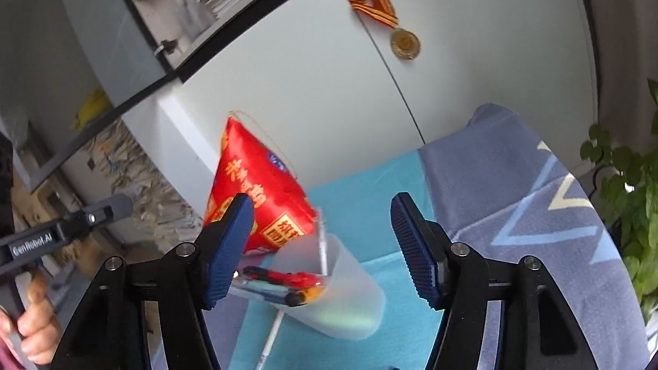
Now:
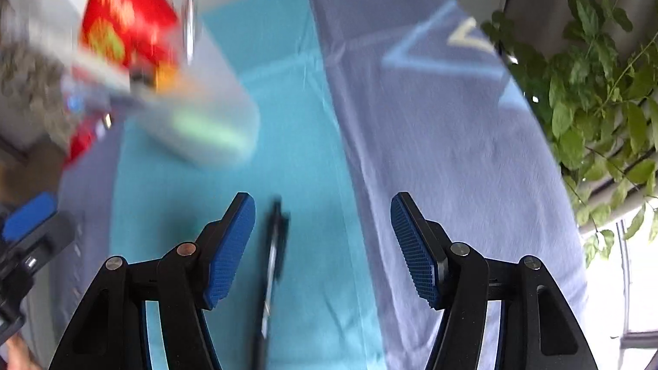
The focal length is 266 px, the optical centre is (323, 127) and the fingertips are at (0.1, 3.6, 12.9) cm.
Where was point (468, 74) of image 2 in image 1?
[566, 240]
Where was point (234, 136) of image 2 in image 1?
[362, 320]
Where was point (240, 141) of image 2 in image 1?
[366, 322]
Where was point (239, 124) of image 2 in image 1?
[367, 310]
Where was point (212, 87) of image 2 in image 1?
[349, 289]
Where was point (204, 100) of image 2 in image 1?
[339, 298]
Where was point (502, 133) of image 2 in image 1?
[591, 290]
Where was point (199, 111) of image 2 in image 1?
[335, 306]
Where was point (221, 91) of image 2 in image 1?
[355, 290]
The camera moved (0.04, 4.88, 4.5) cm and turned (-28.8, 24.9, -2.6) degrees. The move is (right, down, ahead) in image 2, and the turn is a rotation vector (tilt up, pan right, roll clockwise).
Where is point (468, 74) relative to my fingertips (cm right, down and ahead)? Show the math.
Same point in image 1: (566, 240)
Lens distortion: too large to triangulate
Estimated depth ≈ 19.1 cm
Right of the camera ≈ 11.9 cm
Down from the camera ≈ -4.3 cm
Offset = (right, down, depth) - fingertips = (11.9, -4.3, 19.1) - (0.1, 3.6, 12.9) = (11.8, -7.9, 6.2) cm
Is that point where the fingertips would close? no
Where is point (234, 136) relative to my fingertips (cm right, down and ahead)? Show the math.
Same point in image 1: (362, 320)
Lens distortion: too large to triangulate
Estimated depth ≈ 18.8 cm
Right of the camera ≈ -6.5 cm
Down from the camera ≈ 0.7 cm
Offset = (right, down, depth) - fingertips = (-6.5, 0.7, 18.8) - (0.1, 3.6, 12.9) = (-6.6, -2.9, 5.9) cm
Is that point where the fingertips would close? no
